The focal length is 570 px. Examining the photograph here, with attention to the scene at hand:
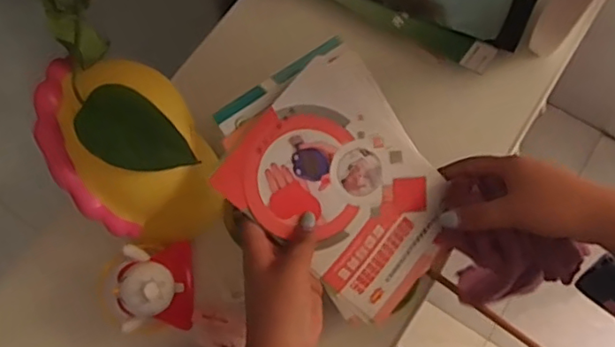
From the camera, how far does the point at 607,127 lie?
1.31 metres

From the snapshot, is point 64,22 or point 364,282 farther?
point 364,282

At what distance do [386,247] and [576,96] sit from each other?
1.03 m

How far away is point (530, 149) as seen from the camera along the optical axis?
137.6cm

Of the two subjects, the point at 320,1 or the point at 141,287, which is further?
the point at 320,1

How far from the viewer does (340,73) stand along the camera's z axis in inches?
17.74

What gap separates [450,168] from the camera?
1.546 feet

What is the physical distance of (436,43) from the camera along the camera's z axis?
0.59m

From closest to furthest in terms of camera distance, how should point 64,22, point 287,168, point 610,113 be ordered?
1. point 64,22
2. point 287,168
3. point 610,113

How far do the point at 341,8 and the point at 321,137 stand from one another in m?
0.21

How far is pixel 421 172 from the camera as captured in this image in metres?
0.46

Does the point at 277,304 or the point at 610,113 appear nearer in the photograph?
the point at 277,304

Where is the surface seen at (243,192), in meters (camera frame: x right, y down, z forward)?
(-0.048, 0.014, 0.431)

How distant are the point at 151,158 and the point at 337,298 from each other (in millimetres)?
182

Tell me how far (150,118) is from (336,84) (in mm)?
144

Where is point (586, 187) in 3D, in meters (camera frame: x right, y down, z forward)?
(0.191, 0.009, 0.392)

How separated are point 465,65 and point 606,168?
3.200 ft

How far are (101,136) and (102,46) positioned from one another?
0.305ft

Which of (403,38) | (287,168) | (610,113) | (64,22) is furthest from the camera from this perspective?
(610,113)

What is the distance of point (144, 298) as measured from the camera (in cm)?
44.5

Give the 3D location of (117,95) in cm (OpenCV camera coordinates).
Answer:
(-12.8, -5.3, 38.7)

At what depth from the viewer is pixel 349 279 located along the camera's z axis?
45.3cm

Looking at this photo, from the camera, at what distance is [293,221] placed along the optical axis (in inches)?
17.34
